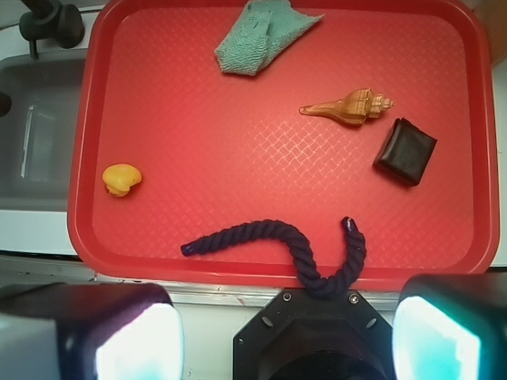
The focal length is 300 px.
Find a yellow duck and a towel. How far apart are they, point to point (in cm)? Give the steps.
Yellow duck: pixel (121, 179), depth ≈ 28.3 cm
Towel: pixel (258, 33), depth ≈ 30.2 cm
Offset across the image ≈ 20.0 cm
Depth offset = 30.2 - 28.3 = 1.9 cm
Straight-line distance = √(offset across the image² + depth offset²) = √(20.0² + 1.9²) = 20.1 cm
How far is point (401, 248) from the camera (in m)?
0.287
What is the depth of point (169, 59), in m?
0.314
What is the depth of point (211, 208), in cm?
29.6
